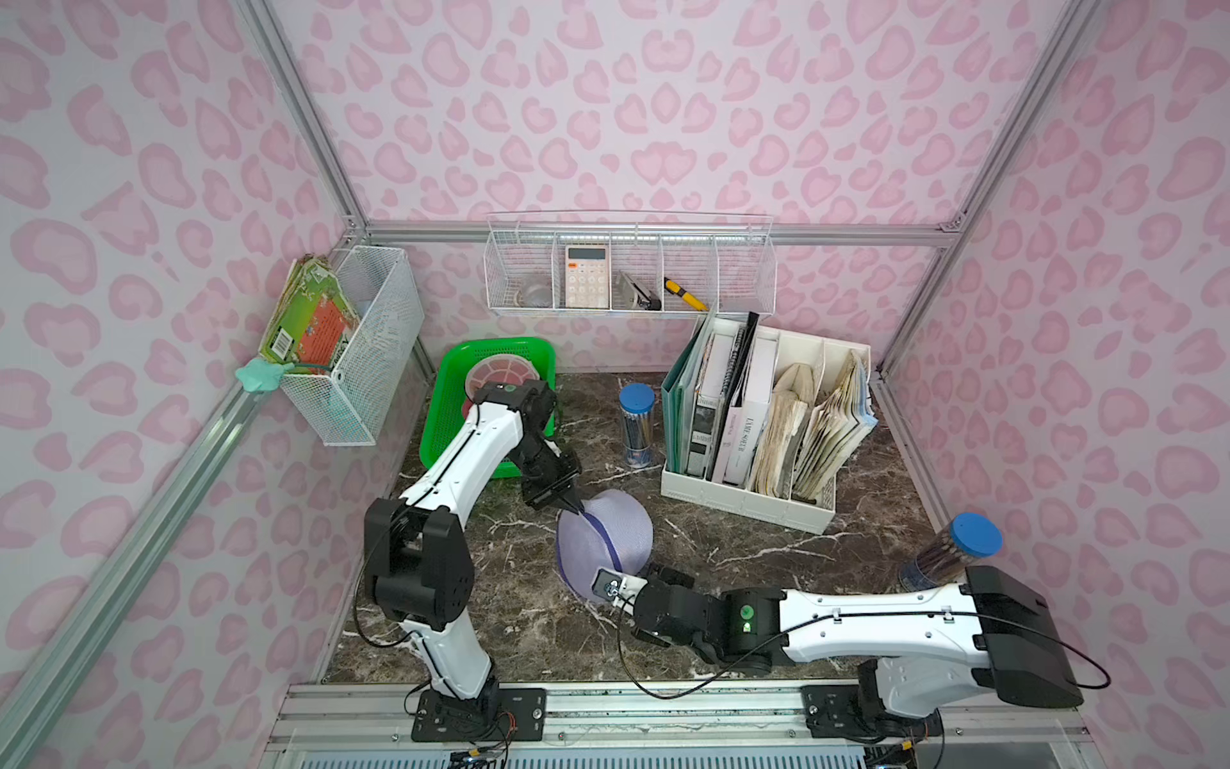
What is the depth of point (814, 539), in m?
0.936
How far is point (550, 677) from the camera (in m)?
0.786
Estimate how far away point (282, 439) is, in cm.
78.3
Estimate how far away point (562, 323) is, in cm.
116.6
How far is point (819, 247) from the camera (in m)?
1.021
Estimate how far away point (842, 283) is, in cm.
108.6
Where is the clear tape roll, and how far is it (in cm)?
(537, 295), 95.3 cm
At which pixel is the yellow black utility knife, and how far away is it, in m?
(671, 285), 1.011 m
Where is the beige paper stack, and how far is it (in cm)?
(771, 474), 89.4 cm
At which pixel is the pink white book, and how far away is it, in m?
(746, 423), 0.856 m
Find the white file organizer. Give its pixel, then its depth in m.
(769, 418), 0.871 m
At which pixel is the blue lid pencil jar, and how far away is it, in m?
(637, 400), 0.904 m
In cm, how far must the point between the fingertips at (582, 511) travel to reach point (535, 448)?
16.5
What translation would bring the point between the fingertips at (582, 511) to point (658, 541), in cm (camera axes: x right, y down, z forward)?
13.6, 8.5, 12.0
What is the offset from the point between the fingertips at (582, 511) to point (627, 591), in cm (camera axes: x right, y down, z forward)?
7.9, 6.2, -19.7
